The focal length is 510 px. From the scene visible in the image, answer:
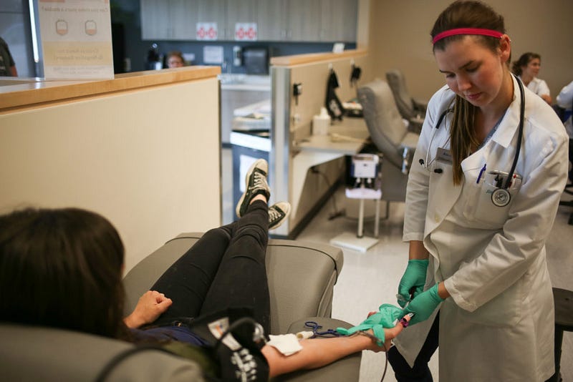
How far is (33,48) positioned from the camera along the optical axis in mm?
4277

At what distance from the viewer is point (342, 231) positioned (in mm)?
3641

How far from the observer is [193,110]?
2223mm

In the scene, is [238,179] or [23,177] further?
[238,179]

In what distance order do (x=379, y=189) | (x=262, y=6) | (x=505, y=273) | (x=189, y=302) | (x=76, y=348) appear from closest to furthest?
1. (x=76, y=348)
2. (x=505, y=273)
3. (x=189, y=302)
4. (x=379, y=189)
5. (x=262, y=6)

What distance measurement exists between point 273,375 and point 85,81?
102cm

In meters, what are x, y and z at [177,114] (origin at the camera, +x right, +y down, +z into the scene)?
(-0.44, -0.31, 2.07)

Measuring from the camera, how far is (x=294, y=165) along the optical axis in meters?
3.29

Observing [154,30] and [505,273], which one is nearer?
[505,273]

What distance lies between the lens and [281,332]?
1449 millimetres

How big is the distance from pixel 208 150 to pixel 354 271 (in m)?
1.18

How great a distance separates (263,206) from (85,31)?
90 centimetres

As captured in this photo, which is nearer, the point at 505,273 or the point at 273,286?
the point at 505,273

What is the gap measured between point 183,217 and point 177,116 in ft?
1.40

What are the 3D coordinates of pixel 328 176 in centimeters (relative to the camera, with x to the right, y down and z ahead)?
(36, -13, 441)

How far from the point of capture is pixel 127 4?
7.02m

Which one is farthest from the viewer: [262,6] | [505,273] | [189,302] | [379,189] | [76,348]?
[262,6]

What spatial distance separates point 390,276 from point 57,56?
2101mm

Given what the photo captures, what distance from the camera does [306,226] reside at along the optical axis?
3.75 m

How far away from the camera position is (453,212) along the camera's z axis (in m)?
1.32

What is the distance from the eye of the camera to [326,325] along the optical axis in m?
1.36

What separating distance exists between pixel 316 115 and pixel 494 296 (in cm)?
265

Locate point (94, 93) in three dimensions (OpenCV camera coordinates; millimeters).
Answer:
(-583, -296, 1549)
